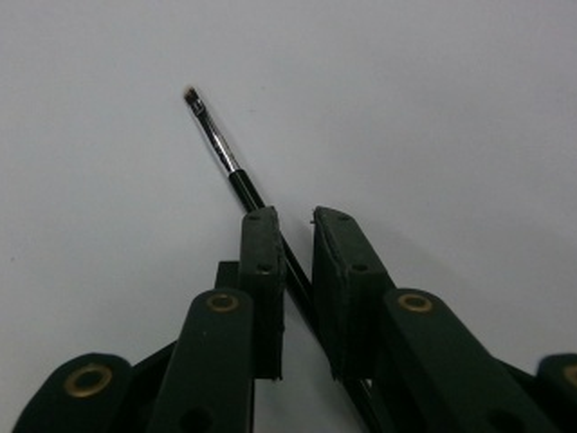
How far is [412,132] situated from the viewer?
0.426 ft

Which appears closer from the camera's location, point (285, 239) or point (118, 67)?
point (285, 239)

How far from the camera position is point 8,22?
13.9 cm

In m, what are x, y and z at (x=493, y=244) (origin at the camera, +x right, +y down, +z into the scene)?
(0.060, 0.008, 0.118)

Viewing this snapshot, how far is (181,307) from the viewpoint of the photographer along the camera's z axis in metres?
0.108

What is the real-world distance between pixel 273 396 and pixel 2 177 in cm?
10.6

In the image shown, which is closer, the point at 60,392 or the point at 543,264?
the point at 60,392

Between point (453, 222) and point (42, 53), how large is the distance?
15.1 cm

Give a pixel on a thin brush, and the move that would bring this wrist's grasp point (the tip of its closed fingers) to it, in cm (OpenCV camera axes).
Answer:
(229,166), offset (-2.0, -2.2, 1.0)

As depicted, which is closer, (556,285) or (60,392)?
(60,392)

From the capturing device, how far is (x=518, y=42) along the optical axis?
144mm

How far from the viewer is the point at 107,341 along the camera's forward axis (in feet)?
0.340

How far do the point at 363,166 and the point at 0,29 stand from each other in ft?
0.463

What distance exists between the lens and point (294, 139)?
0.127 metres

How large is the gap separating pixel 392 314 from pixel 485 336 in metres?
0.060

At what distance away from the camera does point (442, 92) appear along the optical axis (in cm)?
13.6

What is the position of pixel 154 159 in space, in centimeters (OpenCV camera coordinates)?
(-4.3, -1.8, 12.3)

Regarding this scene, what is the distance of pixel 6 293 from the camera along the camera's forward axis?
0.350 ft
